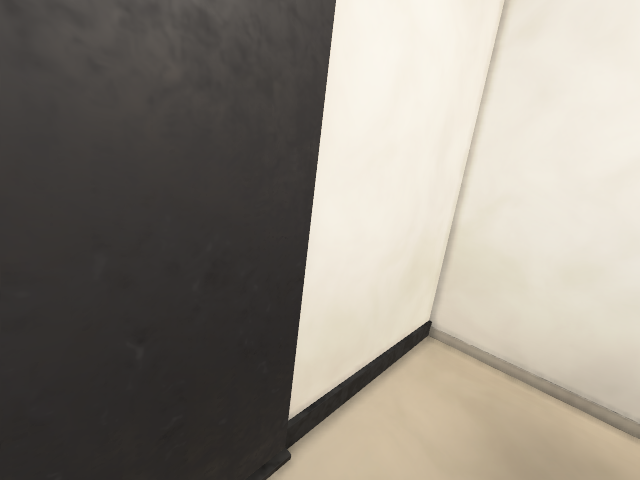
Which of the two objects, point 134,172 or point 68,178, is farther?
point 134,172

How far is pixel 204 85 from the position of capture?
1.385ft

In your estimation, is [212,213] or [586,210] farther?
[586,210]

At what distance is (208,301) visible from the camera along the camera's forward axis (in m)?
0.519

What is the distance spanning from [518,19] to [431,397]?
1710 millimetres

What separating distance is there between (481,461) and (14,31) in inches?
55.88

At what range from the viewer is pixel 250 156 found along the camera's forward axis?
19.93 inches

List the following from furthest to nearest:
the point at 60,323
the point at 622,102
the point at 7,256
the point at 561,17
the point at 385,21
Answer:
the point at 561,17 > the point at 622,102 > the point at 385,21 > the point at 60,323 > the point at 7,256

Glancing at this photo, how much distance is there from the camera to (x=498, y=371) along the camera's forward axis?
1385mm

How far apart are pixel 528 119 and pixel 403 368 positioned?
50.52 inches

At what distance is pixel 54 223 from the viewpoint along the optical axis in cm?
34.0

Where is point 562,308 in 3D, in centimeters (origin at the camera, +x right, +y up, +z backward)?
(107.0, -30.2, -120.9)

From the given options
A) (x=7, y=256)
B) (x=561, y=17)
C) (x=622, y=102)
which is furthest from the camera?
(x=561, y=17)

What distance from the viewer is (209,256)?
498mm

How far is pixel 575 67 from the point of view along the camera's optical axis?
1.117 meters

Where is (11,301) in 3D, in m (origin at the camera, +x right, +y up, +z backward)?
(-0.372, -0.074, -0.330)

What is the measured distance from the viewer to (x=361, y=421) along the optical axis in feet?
3.288

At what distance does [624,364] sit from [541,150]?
93.0cm

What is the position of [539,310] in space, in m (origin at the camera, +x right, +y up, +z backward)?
(1.015, -0.326, -1.267)

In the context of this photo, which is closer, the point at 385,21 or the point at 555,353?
the point at 385,21

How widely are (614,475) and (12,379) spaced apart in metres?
1.609

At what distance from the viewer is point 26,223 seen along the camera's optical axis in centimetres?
32.3

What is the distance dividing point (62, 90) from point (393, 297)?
1.160 meters
